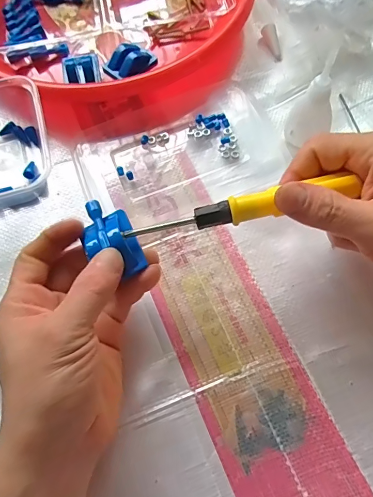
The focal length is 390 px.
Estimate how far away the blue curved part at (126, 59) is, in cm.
36.5
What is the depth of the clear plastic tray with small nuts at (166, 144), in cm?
33.1
